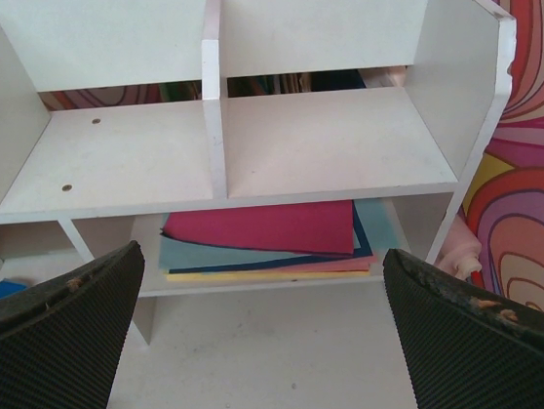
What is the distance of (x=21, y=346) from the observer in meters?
0.076

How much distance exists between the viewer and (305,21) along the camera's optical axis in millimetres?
337

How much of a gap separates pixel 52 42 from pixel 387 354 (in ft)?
1.570

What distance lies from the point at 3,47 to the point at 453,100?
374 millimetres

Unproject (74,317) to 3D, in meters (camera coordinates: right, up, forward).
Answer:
(-0.050, -0.029, 0.097)

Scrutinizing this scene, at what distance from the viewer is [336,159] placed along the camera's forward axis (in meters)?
0.328

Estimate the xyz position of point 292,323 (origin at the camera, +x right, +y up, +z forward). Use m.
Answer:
(0.027, -0.152, 0.492)

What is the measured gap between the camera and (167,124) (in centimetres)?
37.1

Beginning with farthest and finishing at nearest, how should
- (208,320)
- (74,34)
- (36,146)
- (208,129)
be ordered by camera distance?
1. (208,320)
2. (36,146)
3. (74,34)
4. (208,129)

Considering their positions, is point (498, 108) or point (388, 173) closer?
point (498, 108)

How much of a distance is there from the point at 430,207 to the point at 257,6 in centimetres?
23.4

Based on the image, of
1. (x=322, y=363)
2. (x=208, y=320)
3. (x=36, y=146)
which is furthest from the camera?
(x=208, y=320)

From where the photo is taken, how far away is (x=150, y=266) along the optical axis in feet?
1.336

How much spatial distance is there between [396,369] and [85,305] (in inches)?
16.95

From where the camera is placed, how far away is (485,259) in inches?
19.87

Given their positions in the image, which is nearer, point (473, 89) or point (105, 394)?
point (105, 394)

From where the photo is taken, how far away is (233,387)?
1.442ft

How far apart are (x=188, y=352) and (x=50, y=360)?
1.357 ft

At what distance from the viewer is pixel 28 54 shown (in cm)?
34.1

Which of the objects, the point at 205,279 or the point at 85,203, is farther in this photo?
the point at 205,279

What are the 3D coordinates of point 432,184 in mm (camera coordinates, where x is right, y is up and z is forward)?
(126, 16, 305)

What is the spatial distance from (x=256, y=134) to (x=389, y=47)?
148 mm

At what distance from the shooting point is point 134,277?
139 millimetres
